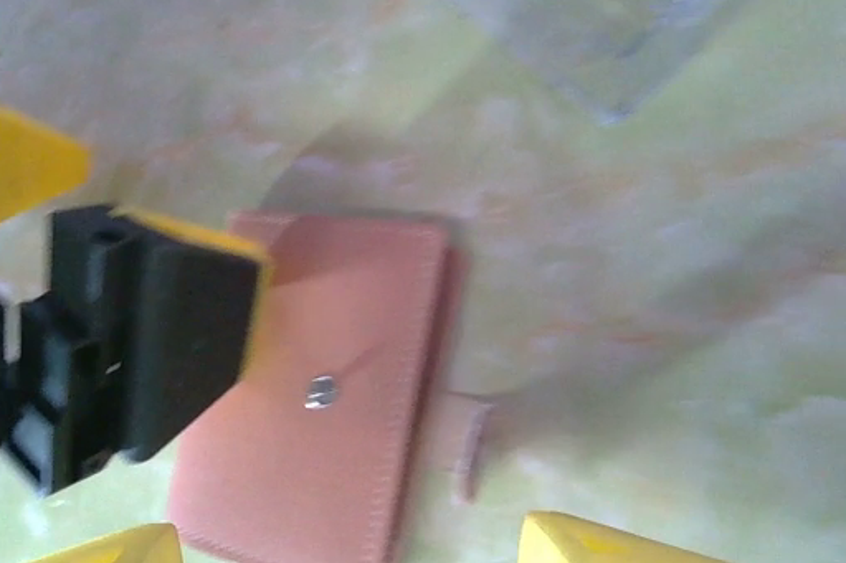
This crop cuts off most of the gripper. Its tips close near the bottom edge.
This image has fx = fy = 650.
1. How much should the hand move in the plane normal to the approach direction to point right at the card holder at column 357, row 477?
0.4cm to the right, then 5.0cm down
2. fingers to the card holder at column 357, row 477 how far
around 8.9cm
